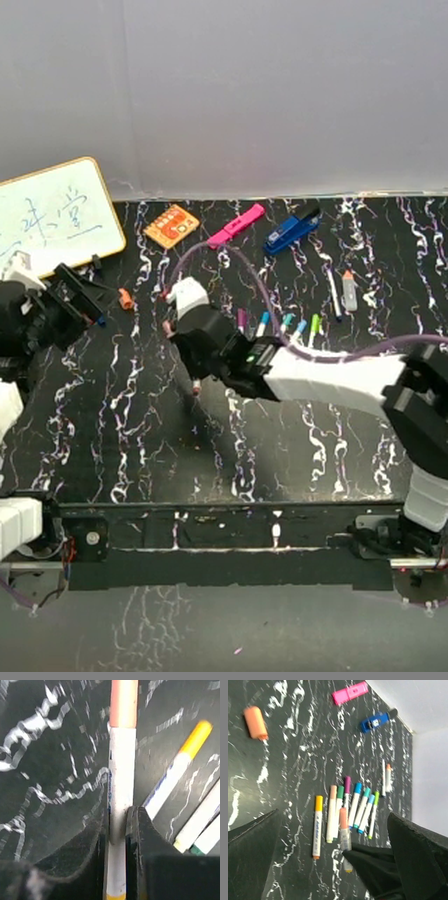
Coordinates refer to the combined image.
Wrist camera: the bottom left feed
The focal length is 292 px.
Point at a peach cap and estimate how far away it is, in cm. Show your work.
Location: (123, 682)
Endpoints: (111, 693), (137, 694)
Size in pixels = √((137 - 111)² + (694 - 693)²) = 26 px
Actual size ≈ 1.2 cm
Depth = focal length × actual size / size in pixels = 292 × 1.2 / 26 = 13.5 cm
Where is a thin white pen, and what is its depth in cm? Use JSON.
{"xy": [120, 768], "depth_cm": 13.7}
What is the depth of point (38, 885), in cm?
3.8
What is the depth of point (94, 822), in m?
0.12
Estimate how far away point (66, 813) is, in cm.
23.8
